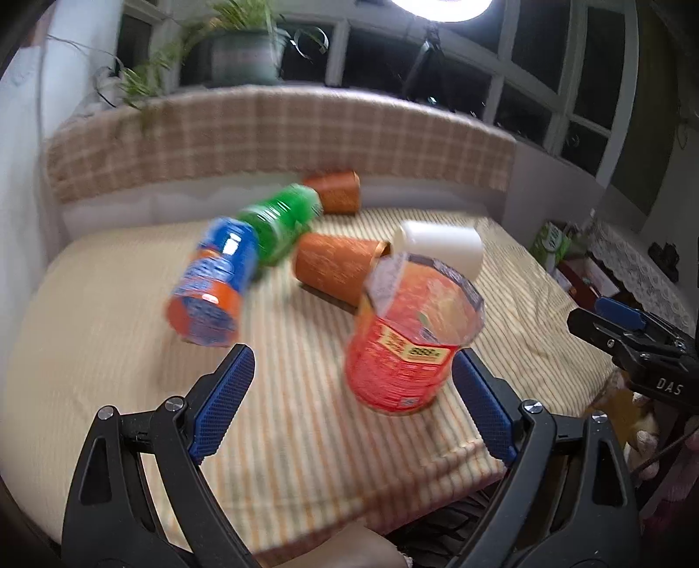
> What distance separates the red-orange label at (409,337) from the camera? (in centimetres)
~13.5 centimetres
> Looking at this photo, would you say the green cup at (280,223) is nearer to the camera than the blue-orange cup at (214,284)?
No
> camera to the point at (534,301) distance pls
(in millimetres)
~321 millimetres
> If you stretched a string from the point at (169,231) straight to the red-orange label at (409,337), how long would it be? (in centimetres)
~38.5 centimetres
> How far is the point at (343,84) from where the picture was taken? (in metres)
~0.935 metres
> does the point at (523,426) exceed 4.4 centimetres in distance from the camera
Yes
